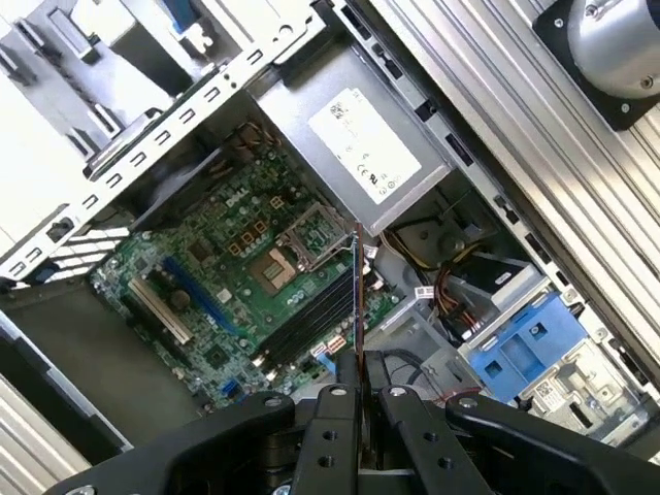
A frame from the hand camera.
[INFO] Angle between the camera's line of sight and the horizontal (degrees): 85°
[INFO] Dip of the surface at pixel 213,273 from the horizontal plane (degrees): 0°
